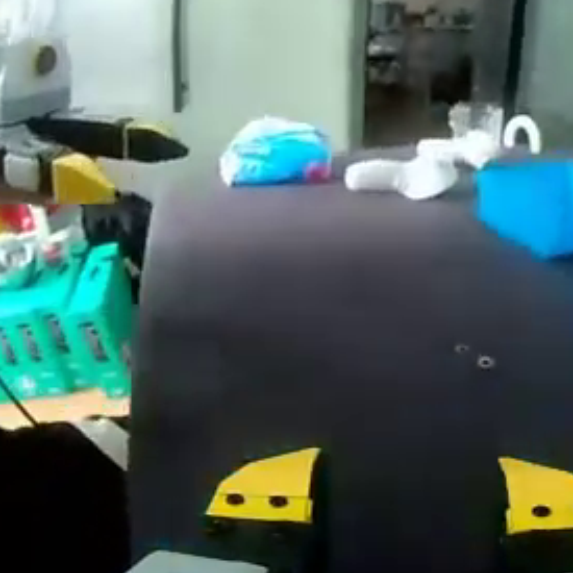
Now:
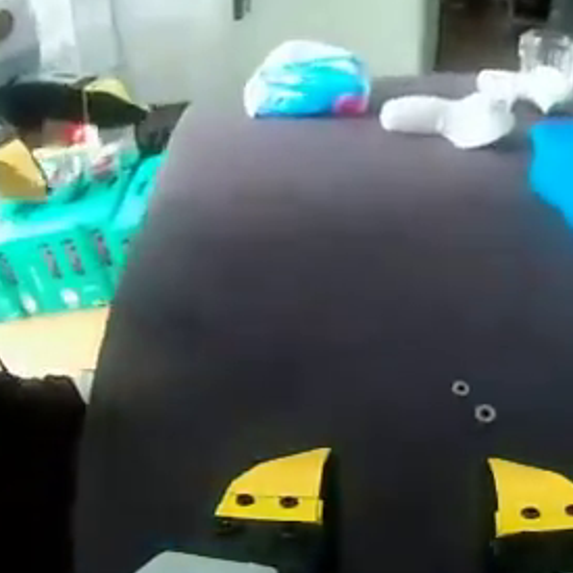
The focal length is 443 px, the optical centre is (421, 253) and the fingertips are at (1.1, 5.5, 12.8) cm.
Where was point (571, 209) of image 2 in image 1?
[516, 229]
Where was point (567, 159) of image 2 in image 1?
[508, 192]
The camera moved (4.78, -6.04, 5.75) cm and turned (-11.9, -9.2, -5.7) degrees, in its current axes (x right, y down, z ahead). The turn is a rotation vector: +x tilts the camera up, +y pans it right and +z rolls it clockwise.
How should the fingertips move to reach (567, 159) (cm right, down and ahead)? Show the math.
Same point in image 1: (508, 192)
Lens distortion: small
With the camera's turn undone = (508, 192) rotated by (11.9, 9.2, 5.7) degrees = (603, 102)
Shift in y = 102 − 159 = -57 px
Pixels from centre = 102 − 253 = -151 px
Depth = (focal length × move down − pixels from centre × move ahead) / shift = (443 × (-6.04) − (-151) × 5.75) / (-57) = (-2675.72 − (-868.25)) / (-57) = -1807.47 / (-57) = 31.7 cm
Right of the camera ≈ 11.1 cm
Down from the camera ≈ -7.1 cm
Offset = (right, down, depth) − fingertips = (11.1, -7.1, 31.7) − (1.1, 5.5, 12.8) = (10.0, -12.6, 18.9) cm
Is that point where the fingertips would close? no
